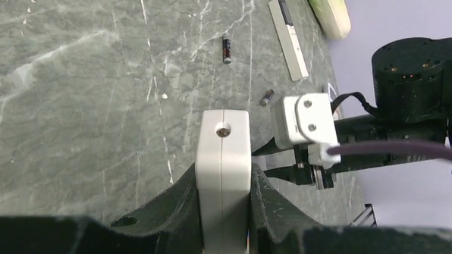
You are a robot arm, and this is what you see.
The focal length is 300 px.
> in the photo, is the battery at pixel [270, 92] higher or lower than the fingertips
Higher.
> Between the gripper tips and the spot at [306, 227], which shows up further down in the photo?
The spot at [306, 227].
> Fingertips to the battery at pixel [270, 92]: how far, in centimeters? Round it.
33 cm.
